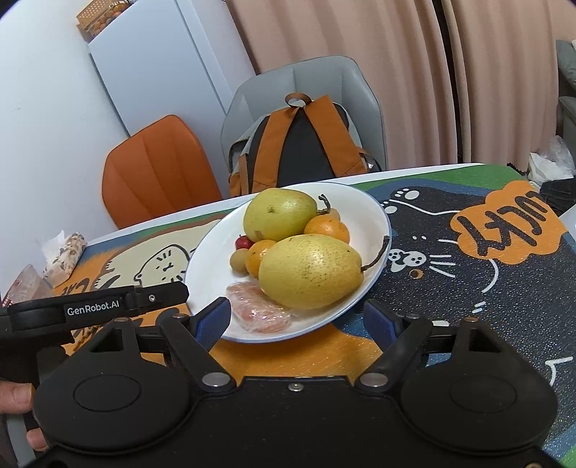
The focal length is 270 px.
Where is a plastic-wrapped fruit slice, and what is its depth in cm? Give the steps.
Location: (256, 312)
Edge pixels: (243, 328), (266, 295)
Size in the image = √((266 - 243)² + (328 - 295)²) = 40 px
True size ≈ 3.3 cm
Depth = focal length · true size / size in the image = 270 · 3.3 / 40 = 22.3 cm
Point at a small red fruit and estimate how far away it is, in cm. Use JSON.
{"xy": [241, 241], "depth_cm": 29.8}
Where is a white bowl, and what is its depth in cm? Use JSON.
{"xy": [208, 273], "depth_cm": 27.4}
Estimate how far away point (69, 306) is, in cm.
10.1
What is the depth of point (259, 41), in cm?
108.9
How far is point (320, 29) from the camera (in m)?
1.022
